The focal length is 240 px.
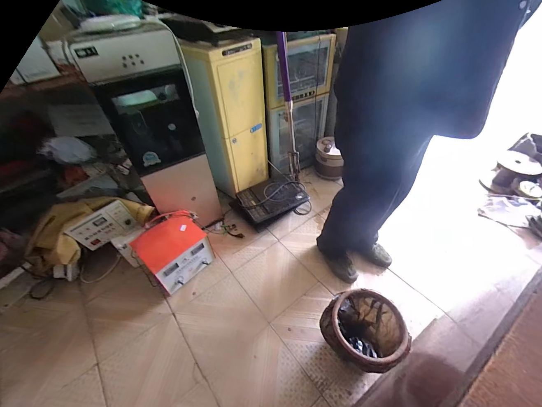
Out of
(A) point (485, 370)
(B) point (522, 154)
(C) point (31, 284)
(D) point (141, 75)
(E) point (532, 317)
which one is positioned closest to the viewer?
(A) point (485, 370)

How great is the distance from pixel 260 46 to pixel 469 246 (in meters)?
1.44

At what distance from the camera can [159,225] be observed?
108.6 centimetres

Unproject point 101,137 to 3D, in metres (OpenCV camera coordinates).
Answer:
(-0.895, -0.349, 1.279)

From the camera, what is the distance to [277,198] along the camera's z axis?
1.40m

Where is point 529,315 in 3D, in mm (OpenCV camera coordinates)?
(261, 114, 244)

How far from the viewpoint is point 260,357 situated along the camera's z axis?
92.7 cm

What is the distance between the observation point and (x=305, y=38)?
1.19 m

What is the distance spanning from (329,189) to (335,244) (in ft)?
1.69

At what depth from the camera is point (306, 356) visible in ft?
3.05

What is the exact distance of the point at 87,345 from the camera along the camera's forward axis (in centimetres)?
95.8

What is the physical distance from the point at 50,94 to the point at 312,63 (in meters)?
1.17

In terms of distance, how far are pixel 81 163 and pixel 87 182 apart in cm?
16.3

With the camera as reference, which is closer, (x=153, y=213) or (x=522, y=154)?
(x=153, y=213)

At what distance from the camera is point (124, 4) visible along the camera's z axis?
1.07 meters

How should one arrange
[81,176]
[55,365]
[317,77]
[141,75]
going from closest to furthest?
1. [141,75]
2. [55,365]
3. [81,176]
4. [317,77]

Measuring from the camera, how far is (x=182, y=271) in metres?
1.06

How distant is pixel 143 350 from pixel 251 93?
3.907ft

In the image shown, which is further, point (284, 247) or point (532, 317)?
point (284, 247)

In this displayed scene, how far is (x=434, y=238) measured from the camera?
1310 millimetres

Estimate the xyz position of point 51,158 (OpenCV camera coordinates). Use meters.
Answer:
(-0.831, -0.170, 0.915)

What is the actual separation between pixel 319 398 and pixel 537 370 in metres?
0.82

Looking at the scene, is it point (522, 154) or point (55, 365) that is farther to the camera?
point (522, 154)
